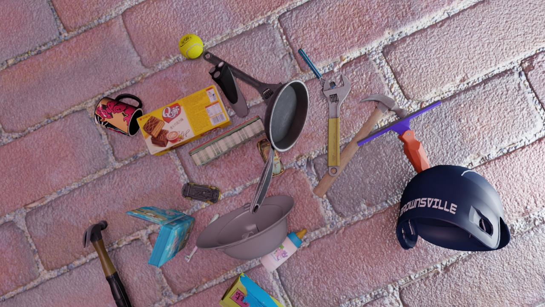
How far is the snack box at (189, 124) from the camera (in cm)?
106.0
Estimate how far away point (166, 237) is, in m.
0.915
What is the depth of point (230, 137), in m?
1.002
